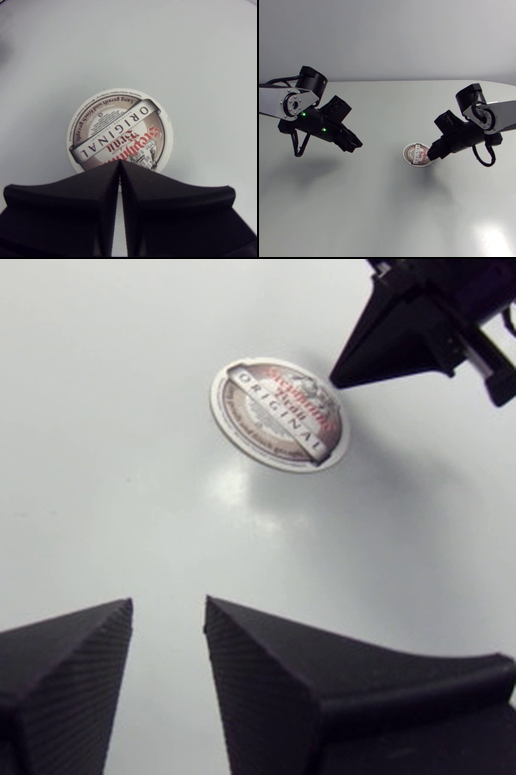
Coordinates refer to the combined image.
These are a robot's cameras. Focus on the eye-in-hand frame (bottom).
distance from camera to the coaster located at [279, 412]: 27.1 centimetres
viewer distance to the spot at pixel [170, 665]: 18.0 centimetres
depth at the spot at pixel [21, 416]: 21.0 centimetres
depth to the spot at pixel [287, 589]: 21.6 centimetres
camera-to-spot at pixel [236, 327] distance: 30.3 centimetres
the spot at pixel [374, 633] distance from viewpoint: 22.2 centimetres
estimated depth of the spot at pixel [411, 319]: 21.1 centimetres
